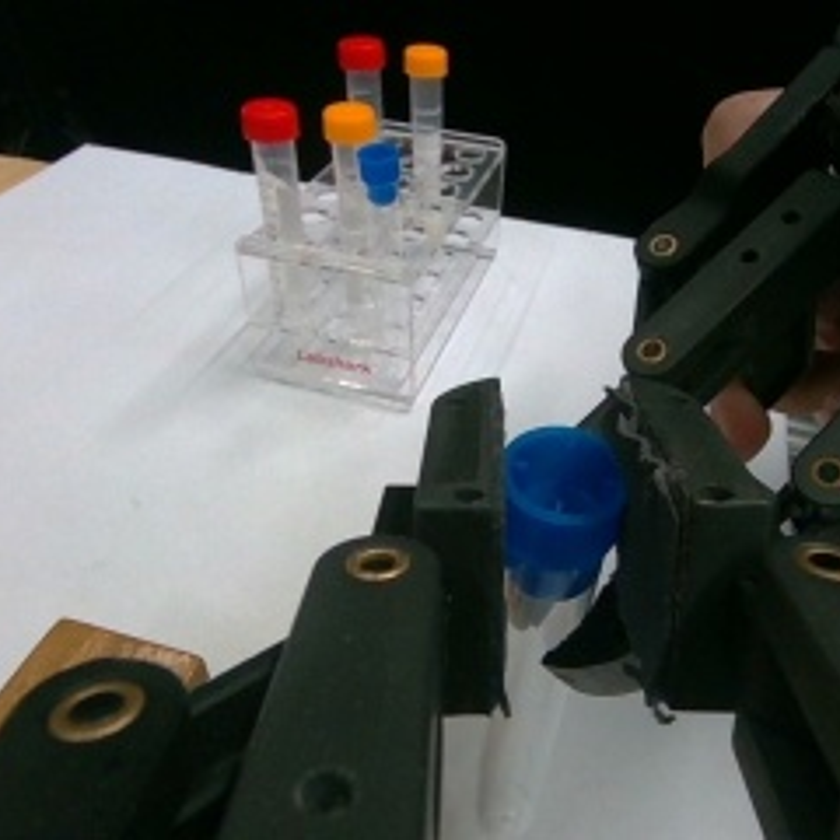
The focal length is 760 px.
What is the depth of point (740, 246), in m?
0.132
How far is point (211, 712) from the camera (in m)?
0.065
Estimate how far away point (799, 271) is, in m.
0.134
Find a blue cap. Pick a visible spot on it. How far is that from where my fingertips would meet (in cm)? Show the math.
Where the fingertips would meet: at (551, 471), depth ≈ 11.4 cm
Blue cap: at (565, 481), depth ≈ 9.7 cm
Forward = object depth − fingertip depth = 9.7 − 11.4 = -1.7 cm
Right of the fingertips ≈ 0.0 cm
Down from the fingertips ≈ 0.0 cm
Distance = √(forward² + right² + down²) = √((-1.7)² + 0.0² + 0.0²) = 1.7 cm
